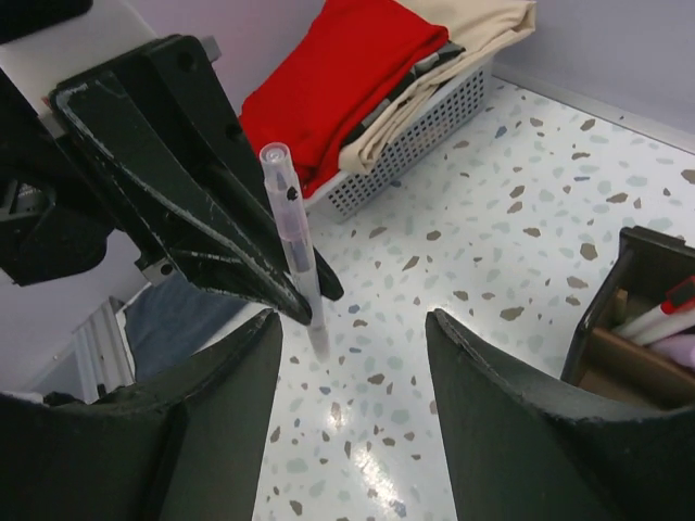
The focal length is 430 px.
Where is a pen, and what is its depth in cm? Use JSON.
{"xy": [283, 189], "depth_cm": 11.9}
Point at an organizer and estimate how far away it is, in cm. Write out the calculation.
Location: (459, 100)
Endpoints: (320, 213), (490, 75)
Span in pixels = sqrt((490 - 320)**2 + (213 - 75)**2) = 219 px
Real span ~ 27.9 cm
Depth = focal length * real span / span in pixels = 430 * 27.9 / 219 = 54.8 cm
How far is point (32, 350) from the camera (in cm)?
74.3
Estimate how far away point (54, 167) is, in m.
0.240
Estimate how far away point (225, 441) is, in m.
0.089
